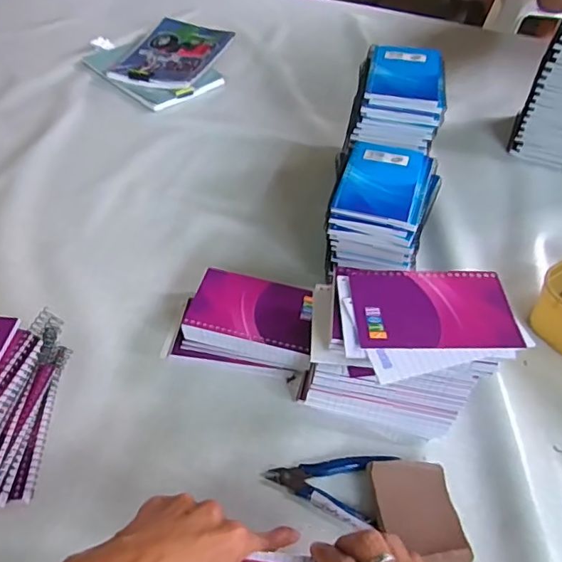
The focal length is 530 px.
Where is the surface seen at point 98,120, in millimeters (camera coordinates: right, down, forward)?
(-293, -257, 841)

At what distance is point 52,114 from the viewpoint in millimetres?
843

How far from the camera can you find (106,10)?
3.920ft

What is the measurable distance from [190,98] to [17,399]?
613 mm

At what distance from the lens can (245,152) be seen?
81.7cm

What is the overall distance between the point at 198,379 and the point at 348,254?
0.21 metres

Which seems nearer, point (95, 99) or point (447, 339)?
point (447, 339)

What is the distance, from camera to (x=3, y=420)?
42.5 centimetres

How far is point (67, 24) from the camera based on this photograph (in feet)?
3.75

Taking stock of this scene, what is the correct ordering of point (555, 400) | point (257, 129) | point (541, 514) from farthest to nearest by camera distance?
point (257, 129) > point (555, 400) > point (541, 514)

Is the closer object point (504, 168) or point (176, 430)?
point (176, 430)

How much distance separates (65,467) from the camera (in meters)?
0.46

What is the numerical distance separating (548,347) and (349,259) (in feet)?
0.76

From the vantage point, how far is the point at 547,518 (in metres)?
0.45

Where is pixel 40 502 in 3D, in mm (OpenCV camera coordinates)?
(-200, 185, 432)

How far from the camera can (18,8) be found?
46.60 inches

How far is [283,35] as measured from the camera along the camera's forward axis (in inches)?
43.68

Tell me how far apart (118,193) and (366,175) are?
0.35 metres

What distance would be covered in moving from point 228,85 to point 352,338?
0.68m

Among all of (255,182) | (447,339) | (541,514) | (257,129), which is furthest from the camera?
(257,129)

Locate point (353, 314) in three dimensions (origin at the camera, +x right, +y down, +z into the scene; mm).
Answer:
(58, 26, 420)

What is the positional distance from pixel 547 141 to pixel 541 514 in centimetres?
57.1
